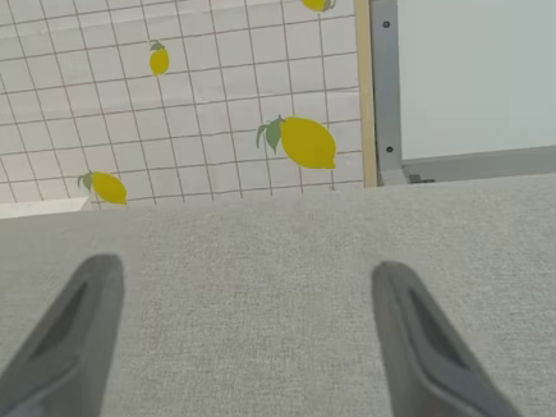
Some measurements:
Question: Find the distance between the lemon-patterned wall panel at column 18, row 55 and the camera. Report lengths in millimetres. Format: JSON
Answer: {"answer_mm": 919}

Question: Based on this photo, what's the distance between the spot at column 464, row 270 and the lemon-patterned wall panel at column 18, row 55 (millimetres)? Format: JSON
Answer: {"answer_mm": 791}

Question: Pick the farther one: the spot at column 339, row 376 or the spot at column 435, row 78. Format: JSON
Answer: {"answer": "spot at column 435, row 78"}

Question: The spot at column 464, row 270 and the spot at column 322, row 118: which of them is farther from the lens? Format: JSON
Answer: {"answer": "spot at column 322, row 118"}

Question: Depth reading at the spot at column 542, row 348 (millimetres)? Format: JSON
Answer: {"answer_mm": 293}

